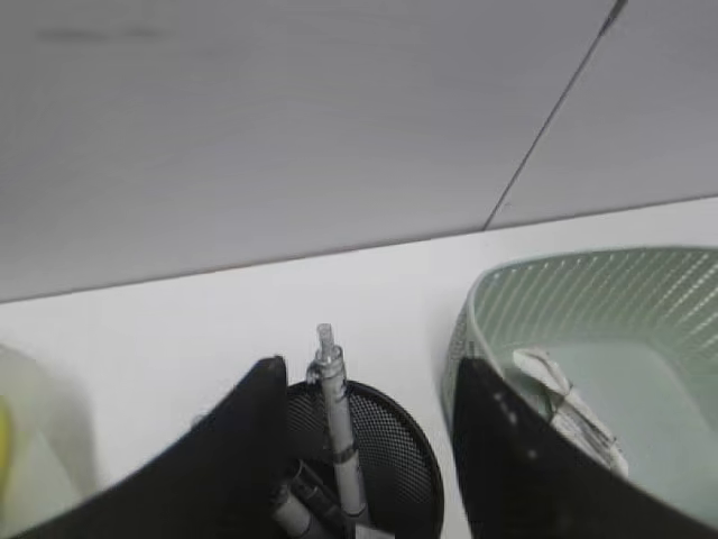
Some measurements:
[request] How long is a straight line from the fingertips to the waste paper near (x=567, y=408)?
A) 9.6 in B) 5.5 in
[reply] A
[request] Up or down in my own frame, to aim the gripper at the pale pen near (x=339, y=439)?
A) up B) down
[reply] B
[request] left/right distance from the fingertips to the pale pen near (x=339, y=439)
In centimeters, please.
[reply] Left: 1.1 cm
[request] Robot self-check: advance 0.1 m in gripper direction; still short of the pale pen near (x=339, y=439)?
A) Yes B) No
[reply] B
